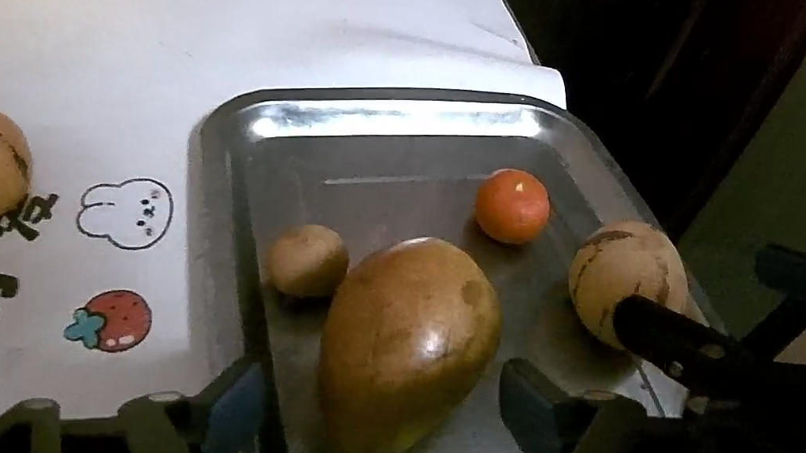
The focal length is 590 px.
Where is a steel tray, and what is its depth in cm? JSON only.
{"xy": [218, 185], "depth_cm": 23.6}
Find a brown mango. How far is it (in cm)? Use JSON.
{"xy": [408, 344], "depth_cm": 15.2}
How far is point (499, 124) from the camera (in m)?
0.310
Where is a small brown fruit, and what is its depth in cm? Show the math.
Position in the image: (309, 260)
Endpoints: (306, 224), (306, 298)
Apparent size = 298 - 224 = 74 px
Real size: about 2.6 cm
Distance = focal length * real size / apparent size = 590 * 2.6 / 74 = 20.7 cm
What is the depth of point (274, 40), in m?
0.346
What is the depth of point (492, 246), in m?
0.254
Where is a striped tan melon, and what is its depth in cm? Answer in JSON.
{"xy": [625, 278], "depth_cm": 20.4}
